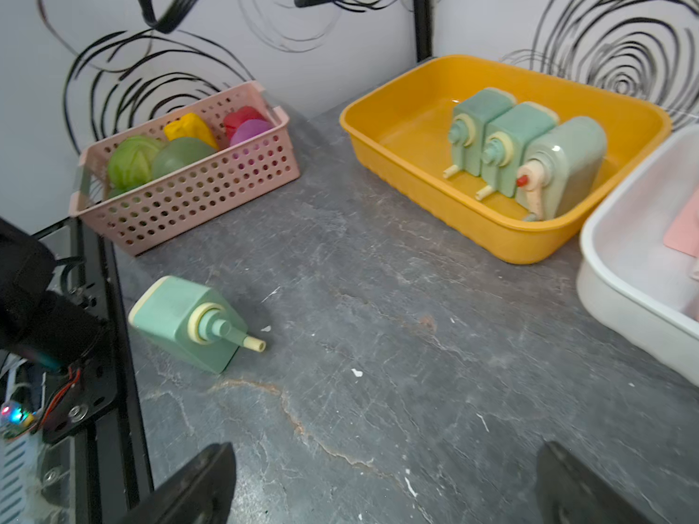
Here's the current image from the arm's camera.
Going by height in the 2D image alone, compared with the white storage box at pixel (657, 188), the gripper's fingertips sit lower.
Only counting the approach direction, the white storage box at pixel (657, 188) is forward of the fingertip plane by 27.9 centimetres.
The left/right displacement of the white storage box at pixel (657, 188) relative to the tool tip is 28.8 centimetres right.
